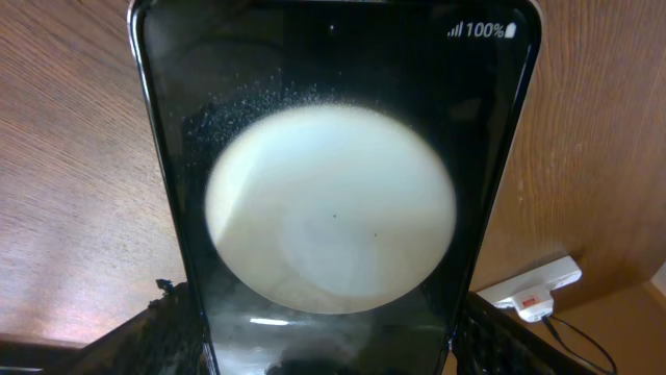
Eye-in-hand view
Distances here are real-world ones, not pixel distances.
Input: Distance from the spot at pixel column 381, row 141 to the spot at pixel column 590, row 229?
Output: 495 millimeters
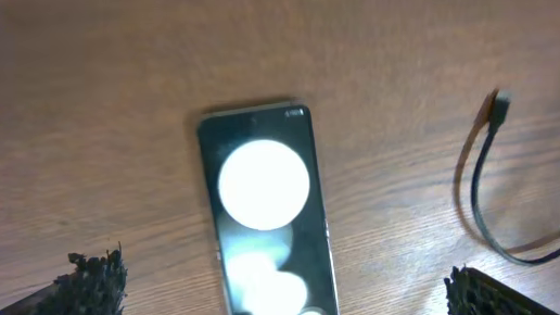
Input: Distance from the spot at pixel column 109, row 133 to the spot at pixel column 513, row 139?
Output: 278 millimeters
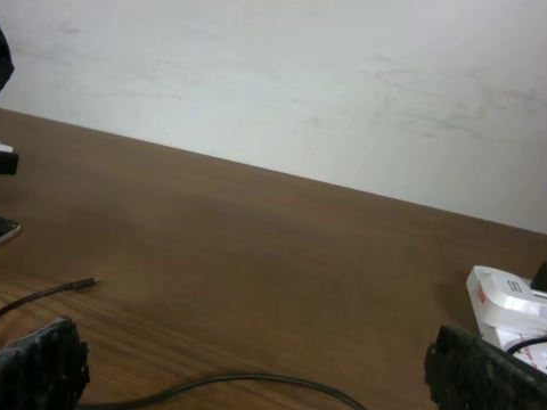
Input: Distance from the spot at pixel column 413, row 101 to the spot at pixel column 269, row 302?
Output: 371 millimeters
